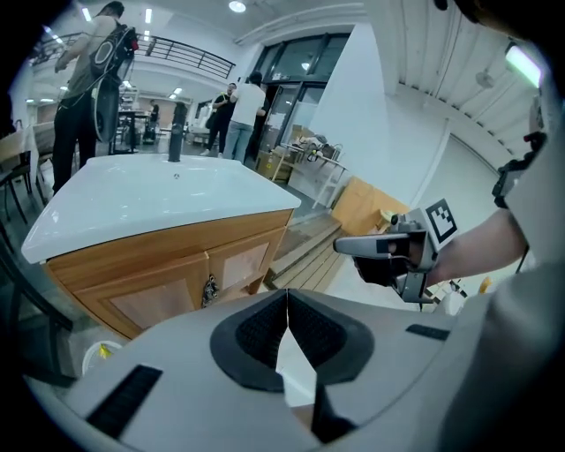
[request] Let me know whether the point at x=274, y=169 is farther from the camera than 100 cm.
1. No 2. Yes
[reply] 2
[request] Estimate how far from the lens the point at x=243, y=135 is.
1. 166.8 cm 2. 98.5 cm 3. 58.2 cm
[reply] 1
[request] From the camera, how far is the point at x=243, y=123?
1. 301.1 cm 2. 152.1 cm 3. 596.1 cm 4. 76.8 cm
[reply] 2
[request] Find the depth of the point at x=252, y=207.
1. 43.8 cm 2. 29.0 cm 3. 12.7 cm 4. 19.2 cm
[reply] 2
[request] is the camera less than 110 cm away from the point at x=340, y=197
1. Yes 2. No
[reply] 2
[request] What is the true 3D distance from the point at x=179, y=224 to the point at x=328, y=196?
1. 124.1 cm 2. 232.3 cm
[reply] 2
